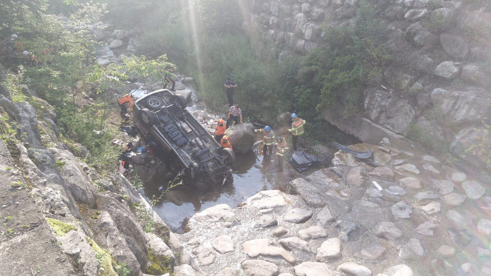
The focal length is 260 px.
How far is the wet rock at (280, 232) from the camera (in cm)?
496.1
